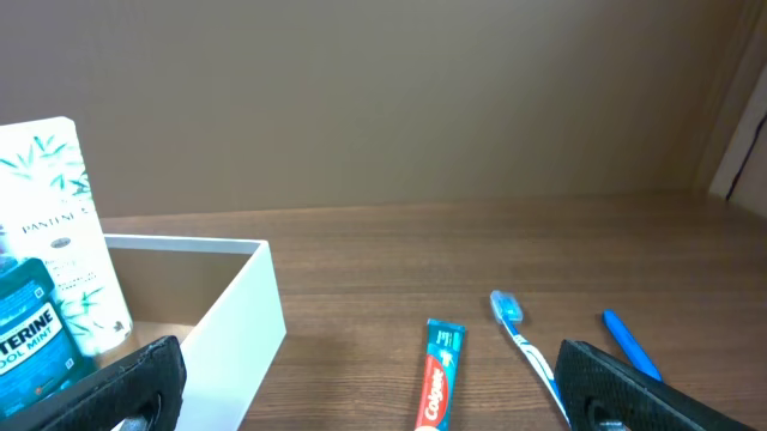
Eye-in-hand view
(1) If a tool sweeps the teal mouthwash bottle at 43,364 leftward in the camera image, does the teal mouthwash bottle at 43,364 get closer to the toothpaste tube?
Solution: No.
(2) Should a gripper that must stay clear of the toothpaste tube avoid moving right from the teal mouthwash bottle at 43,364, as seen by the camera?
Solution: Yes.
